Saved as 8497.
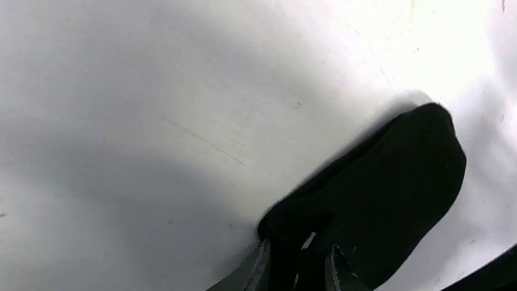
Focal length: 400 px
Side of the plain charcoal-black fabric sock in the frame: right.
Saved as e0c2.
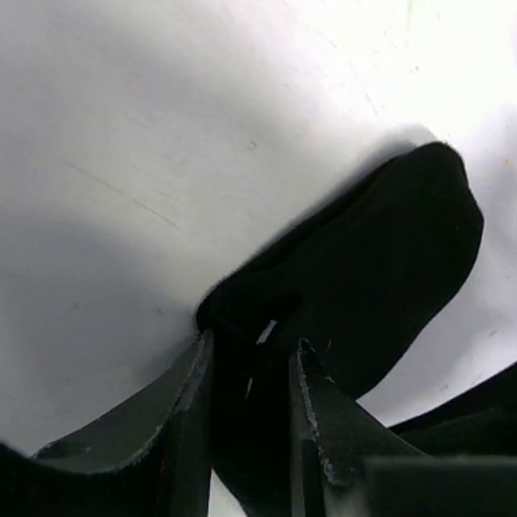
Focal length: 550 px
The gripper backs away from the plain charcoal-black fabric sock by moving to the left.
